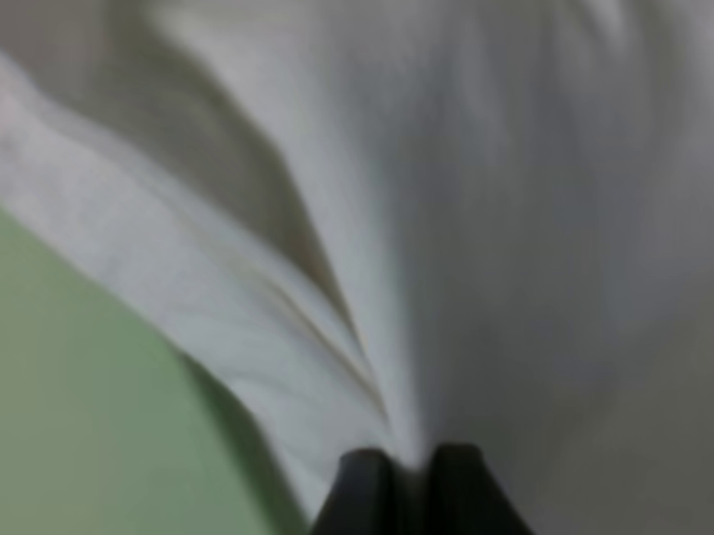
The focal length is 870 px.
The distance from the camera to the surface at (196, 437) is 12 inches.
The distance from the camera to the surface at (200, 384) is 12 inches.
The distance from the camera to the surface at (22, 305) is 13 inches.
